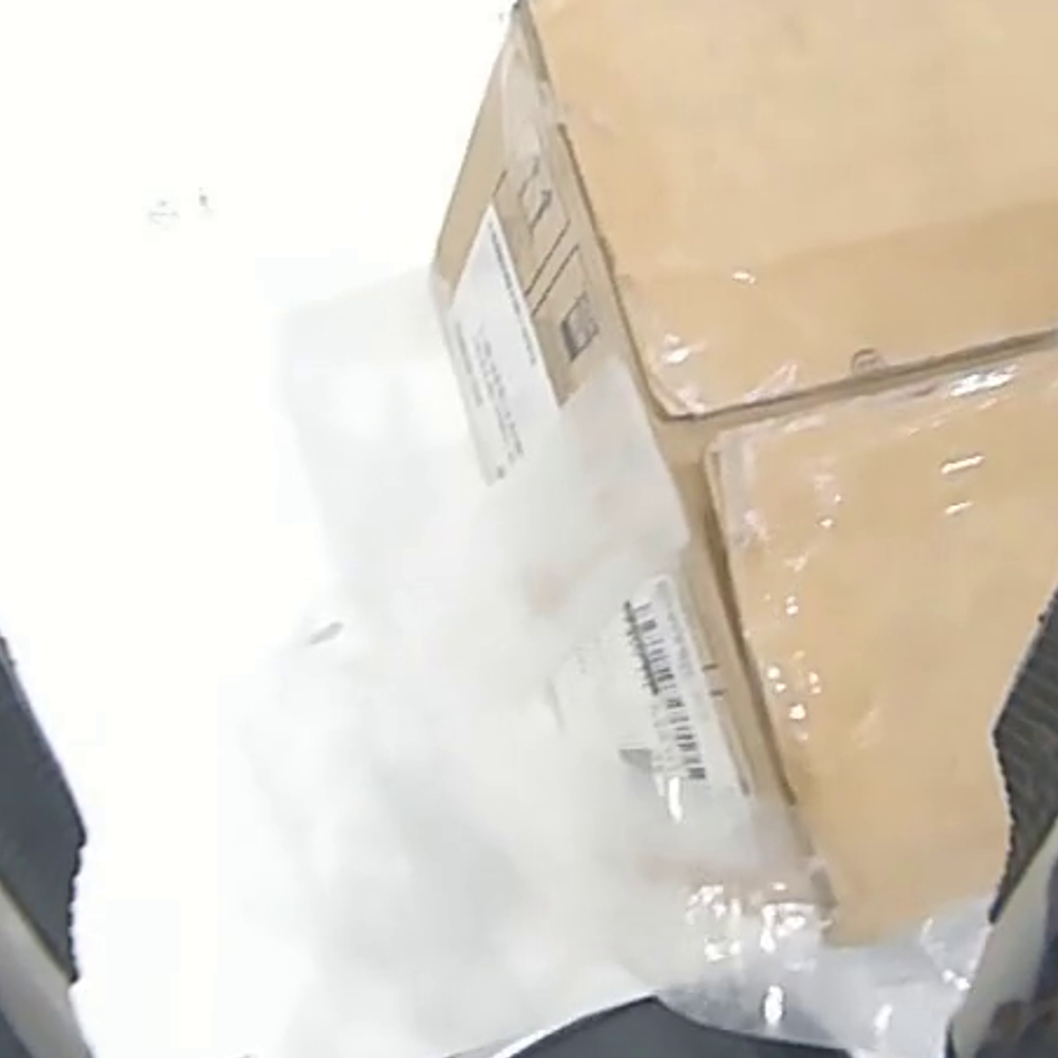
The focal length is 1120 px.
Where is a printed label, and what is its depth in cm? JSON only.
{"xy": [497, 354], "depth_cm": 36.7}
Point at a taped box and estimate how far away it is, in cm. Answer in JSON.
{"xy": [923, 251], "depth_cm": 29.0}
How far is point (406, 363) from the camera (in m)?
0.424
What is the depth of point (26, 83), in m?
0.413
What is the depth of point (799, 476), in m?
0.259
